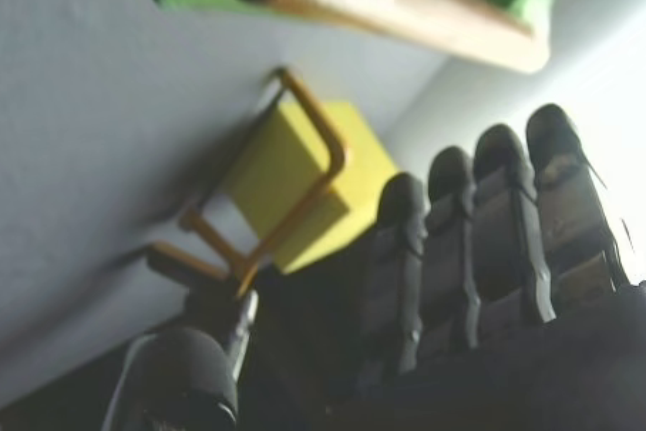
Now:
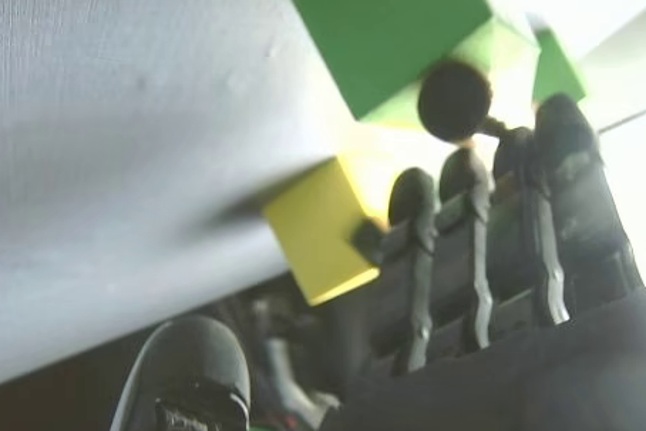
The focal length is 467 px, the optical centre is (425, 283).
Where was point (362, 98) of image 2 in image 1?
out of view
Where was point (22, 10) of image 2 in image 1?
out of view
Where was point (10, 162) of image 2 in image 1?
out of view
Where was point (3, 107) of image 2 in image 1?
out of view
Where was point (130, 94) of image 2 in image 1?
out of view
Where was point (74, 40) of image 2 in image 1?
out of view
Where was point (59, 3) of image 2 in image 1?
out of view
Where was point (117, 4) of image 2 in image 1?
out of view
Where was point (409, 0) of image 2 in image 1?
out of view
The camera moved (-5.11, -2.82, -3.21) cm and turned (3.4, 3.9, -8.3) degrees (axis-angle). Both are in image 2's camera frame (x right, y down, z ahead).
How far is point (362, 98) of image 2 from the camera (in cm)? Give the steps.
In image 1: out of view, so can't triangulate
Depth by eye ≈ 16.7 cm
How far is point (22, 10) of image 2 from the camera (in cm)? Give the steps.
In image 1: out of view, so can't triangulate
Depth by eye ≈ 13.4 cm
